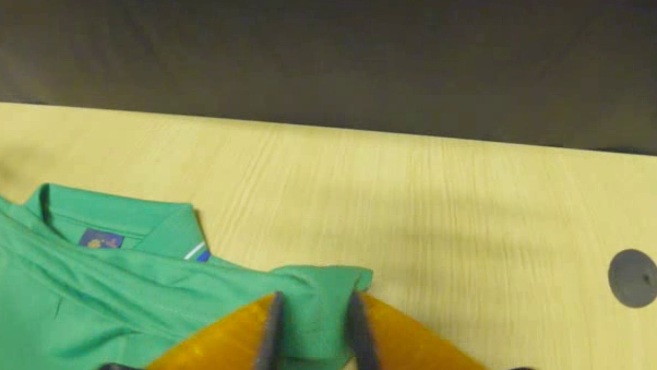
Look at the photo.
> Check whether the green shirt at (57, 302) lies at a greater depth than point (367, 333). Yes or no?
Yes.
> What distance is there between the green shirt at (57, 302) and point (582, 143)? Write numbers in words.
Forty-one centimetres.
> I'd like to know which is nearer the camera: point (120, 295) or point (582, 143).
Point (120, 295).
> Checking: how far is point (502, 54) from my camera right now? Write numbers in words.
Eighteen centimetres.
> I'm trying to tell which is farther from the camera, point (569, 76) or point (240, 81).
Point (240, 81).
